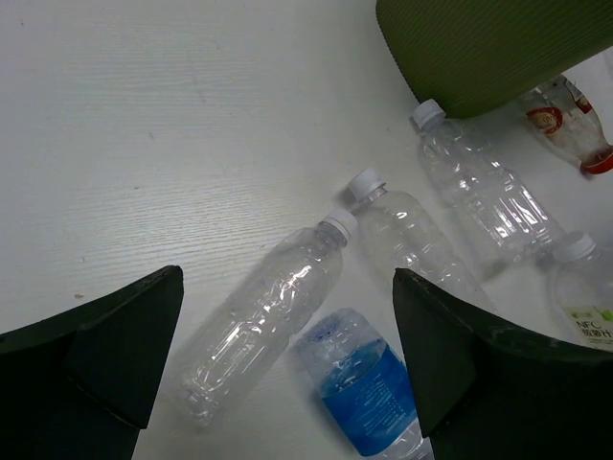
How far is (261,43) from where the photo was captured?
40.3 cm

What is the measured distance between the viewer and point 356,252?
0.388 metres

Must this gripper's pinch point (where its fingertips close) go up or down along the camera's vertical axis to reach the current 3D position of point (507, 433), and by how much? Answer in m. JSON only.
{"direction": "down", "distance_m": 0.020}

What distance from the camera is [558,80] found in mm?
472

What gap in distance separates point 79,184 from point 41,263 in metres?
0.071

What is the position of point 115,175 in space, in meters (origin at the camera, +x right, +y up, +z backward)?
(-0.162, 0.051, -0.329)

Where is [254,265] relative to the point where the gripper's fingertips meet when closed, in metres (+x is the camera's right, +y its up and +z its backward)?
(-0.037, -0.013, -0.203)

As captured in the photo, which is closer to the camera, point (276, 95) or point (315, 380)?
point (315, 380)

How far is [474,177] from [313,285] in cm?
25.5

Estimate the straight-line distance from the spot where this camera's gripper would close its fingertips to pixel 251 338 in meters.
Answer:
0.187

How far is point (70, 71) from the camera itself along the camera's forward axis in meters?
0.335

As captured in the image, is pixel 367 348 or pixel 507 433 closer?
pixel 507 433

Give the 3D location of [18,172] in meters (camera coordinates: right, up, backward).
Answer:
(-0.231, 0.050, -0.306)

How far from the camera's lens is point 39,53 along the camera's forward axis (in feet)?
1.083

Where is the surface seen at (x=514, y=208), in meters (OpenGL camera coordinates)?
(0.272, 0.032, -0.471)

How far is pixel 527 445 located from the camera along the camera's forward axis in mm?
65

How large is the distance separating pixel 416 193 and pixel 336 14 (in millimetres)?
232

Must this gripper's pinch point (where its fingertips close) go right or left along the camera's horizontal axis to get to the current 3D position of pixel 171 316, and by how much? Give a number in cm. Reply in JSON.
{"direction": "left", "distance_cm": 4.2}

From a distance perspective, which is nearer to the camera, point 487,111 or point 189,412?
point 189,412

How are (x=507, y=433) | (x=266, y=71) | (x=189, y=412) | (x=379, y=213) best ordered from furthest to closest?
(x=266, y=71) → (x=379, y=213) → (x=189, y=412) → (x=507, y=433)

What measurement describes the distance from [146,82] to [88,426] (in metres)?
0.342

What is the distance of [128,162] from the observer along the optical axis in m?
0.335

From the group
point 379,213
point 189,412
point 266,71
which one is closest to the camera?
point 189,412

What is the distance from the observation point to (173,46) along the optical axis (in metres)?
0.371

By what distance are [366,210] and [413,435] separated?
0.214 metres

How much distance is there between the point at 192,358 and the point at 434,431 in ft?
0.807

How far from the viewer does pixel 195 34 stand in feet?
1.249
